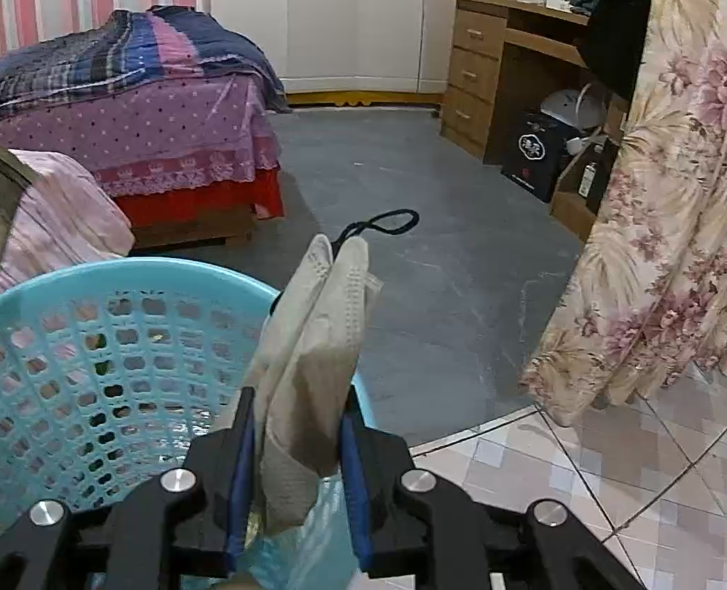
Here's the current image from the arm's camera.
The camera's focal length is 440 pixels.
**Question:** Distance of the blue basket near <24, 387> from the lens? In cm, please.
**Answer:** 22 cm

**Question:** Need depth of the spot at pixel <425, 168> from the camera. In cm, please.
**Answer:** 172 cm

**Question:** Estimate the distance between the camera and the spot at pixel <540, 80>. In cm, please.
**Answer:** 163 cm

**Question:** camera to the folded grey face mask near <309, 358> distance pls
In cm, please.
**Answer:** 10 cm

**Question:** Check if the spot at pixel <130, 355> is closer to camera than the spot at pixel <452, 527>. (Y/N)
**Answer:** N

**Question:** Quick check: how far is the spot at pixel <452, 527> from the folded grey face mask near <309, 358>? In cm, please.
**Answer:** 5 cm

